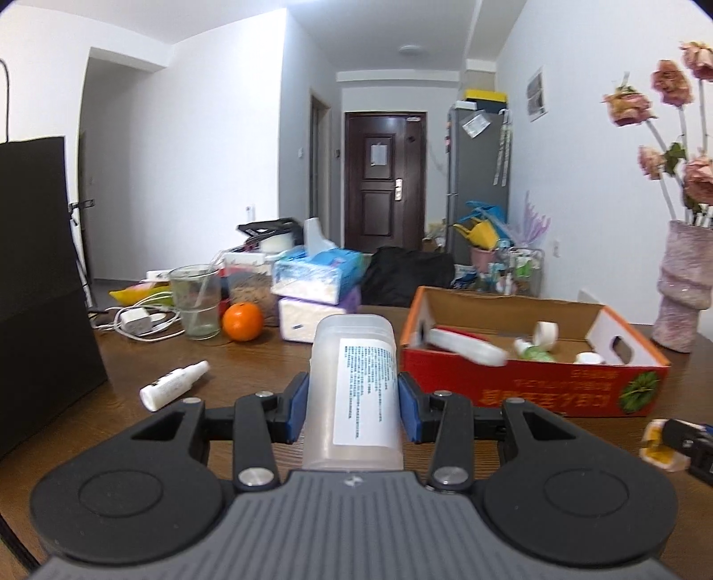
**Question:** What's the camera's distance to the point at (532,335)?
A. 50 cm B. 102 cm
**Answer:** A

**Question:** What's the camera's distance to the point at (624,162)?
A. 90 cm B. 382 cm C. 185 cm
**Answer:** A

**Question:** What's the camera's distance to the small white spray bottle at (174,386)?
A. 10 cm B. 33 cm C. 15 cm D. 22 cm
**Answer:** B

